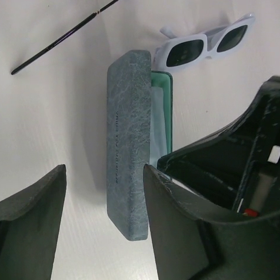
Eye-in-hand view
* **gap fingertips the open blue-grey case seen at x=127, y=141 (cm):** 4.8
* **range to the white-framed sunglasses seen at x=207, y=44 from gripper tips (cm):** 23.3
